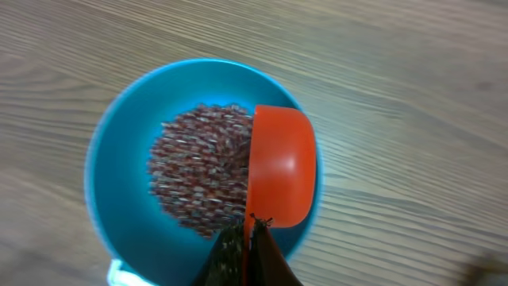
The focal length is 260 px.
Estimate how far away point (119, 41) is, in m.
0.304
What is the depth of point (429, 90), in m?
0.286
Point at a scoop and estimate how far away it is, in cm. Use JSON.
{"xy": [282, 141], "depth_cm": 11.7}
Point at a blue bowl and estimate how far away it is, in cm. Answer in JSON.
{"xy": [163, 250], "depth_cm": 20.2}
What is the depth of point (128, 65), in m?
0.300
